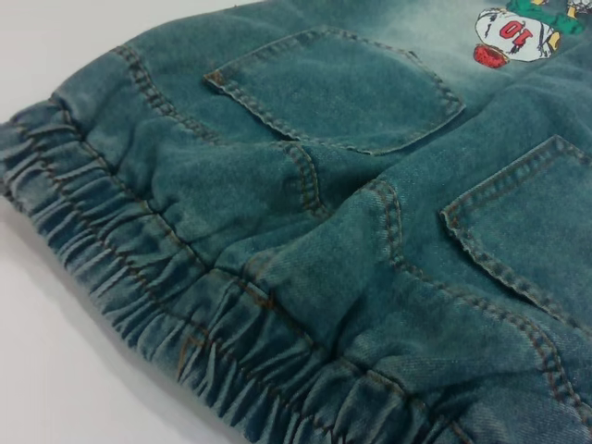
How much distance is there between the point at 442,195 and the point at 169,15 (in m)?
0.21

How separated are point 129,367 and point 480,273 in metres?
0.15

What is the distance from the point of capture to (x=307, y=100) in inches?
12.53

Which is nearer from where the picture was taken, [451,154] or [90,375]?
[90,375]

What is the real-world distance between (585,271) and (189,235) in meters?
0.18

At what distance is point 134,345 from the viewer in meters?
0.21

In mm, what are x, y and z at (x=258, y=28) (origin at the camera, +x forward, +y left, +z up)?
(351, 19, 122)

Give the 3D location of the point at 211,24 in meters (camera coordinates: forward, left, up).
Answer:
(0.335, 0.046, 0.118)

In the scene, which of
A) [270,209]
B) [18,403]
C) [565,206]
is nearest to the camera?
[18,403]

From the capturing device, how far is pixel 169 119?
0.912 feet

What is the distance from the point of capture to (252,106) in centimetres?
30.4

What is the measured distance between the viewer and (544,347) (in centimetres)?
23.0

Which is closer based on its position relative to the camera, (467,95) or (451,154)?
(451,154)

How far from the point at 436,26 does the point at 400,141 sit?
0.16 metres

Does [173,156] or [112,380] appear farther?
[173,156]

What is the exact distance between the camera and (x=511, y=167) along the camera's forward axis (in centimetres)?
29.8

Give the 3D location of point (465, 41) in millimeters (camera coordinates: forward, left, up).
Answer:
(402, -124, 130)

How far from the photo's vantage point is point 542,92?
1.093 ft

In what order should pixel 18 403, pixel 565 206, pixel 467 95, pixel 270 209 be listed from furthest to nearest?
pixel 467 95, pixel 565 206, pixel 270 209, pixel 18 403

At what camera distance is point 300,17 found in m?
0.38

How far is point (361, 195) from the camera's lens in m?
0.25

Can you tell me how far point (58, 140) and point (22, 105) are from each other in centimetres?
4.2

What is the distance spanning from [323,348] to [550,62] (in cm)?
28.8
